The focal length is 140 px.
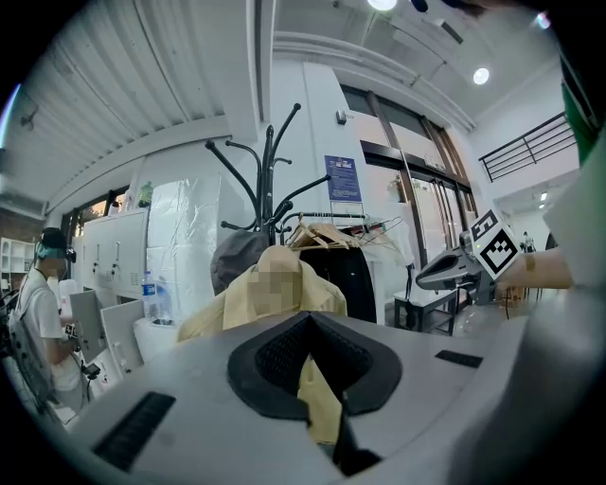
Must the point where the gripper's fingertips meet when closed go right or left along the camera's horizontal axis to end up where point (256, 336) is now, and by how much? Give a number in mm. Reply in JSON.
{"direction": "left", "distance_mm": 36}

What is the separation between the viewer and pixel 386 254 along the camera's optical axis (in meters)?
1.01

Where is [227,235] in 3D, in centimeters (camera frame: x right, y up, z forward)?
(-38.0, 3.3, 65.0)

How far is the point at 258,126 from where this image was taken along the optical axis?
1.05m

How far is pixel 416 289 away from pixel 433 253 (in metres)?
1.24

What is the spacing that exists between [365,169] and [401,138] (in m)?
1.77

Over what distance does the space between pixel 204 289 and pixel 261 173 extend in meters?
0.52

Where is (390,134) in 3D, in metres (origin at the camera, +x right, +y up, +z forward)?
(1.446, 1.839, 1.873)

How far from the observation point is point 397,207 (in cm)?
166.9

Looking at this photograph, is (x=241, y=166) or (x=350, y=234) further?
(x=241, y=166)

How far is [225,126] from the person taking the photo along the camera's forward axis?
1021 mm

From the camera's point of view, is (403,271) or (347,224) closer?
(347,224)

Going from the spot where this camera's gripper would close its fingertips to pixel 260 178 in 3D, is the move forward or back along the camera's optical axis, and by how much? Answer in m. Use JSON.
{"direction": "forward", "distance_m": 0.304}

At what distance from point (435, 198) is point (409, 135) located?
1.34 meters

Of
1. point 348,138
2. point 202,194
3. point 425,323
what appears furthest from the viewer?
point 348,138

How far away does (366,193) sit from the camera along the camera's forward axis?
3.950ft

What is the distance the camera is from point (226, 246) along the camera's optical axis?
294mm

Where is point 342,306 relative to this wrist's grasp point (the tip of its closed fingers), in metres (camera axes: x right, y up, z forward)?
(0.109, -0.151, 0.315)

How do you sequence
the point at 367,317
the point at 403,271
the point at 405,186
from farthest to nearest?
the point at 405,186, the point at 403,271, the point at 367,317

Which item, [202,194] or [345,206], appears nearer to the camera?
[202,194]

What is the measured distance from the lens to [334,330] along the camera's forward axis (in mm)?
80

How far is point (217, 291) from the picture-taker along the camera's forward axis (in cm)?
27.0

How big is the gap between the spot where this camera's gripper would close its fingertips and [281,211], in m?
0.25

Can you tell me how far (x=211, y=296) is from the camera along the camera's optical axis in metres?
0.52

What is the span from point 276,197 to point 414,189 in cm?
190.1

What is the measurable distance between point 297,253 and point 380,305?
2.768 feet

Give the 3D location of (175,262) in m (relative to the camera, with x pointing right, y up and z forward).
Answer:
(-0.589, -0.094, 0.516)
